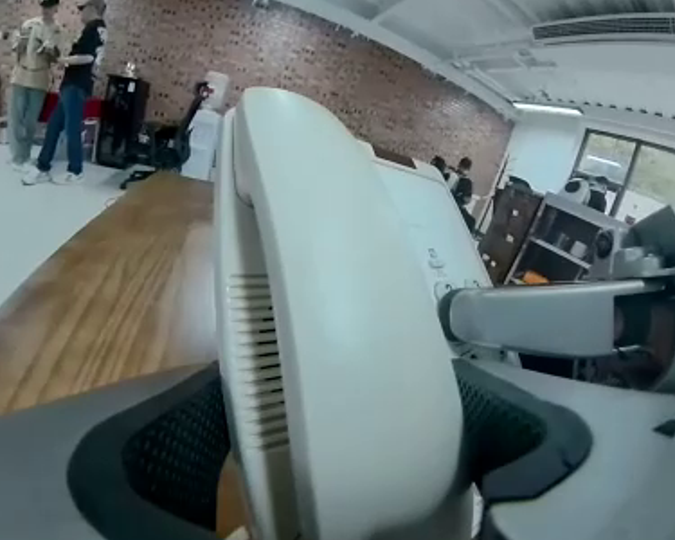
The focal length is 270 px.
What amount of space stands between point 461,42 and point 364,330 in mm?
4015

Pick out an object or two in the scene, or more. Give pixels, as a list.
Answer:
- handset (335, 391)

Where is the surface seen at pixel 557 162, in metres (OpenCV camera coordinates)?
(3.494, -1.542, 3.339)

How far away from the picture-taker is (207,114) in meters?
2.290

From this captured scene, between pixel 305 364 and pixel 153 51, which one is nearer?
pixel 305 364

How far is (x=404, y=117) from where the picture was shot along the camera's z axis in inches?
130.39

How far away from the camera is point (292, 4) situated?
2167 mm

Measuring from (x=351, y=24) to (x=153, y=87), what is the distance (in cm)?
250.2

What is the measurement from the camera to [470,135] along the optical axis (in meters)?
3.763

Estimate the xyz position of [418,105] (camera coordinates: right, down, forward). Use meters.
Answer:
(1.162, -2.292, 3.267)

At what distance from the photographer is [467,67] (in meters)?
2.910

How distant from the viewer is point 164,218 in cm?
45.5

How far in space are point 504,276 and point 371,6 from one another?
3.302 m

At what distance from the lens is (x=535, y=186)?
370.8cm

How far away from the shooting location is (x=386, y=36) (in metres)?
2.636

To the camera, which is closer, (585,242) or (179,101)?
(585,242)

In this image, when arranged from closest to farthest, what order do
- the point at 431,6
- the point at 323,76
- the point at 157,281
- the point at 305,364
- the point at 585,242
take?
the point at 305,364, the point at 157,281, the point at 585,242, the point at 431,6, the point at 323,76

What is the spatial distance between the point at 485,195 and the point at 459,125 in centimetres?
148.5
